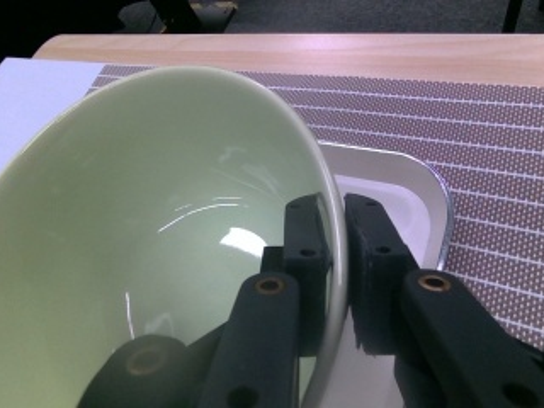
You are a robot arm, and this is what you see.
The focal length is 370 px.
Can you tell how far the surface at column 522, row 174 is from the camera? Reply in plain English.
The depth is 16 centimeters.
Camera-to-square white tray near column 415, row 191 range? Reply in plain English.
Roughly 17 centimeters from the viewpoint.
Does the gap between the lens and the surface at column 80, row 43 exceed 90 centimeters? Return a boolean.
false
Looking at this photo, what's the depth of the surface at column 449, row 155? Reply in plain English.
It's about 17 centimeters away.
From where this photo was taken, how far away is the surface at column 211, row 31? Reply in plain English.
150 centimeters or so.
Range to the surface at column 444, row 223? Reply in plain English.
Looks like 14 centimeters.
Determine whether the surface at column 478, row 45 is located at a distance greater than 9 centimeters from the camera. Return a boolean.
true
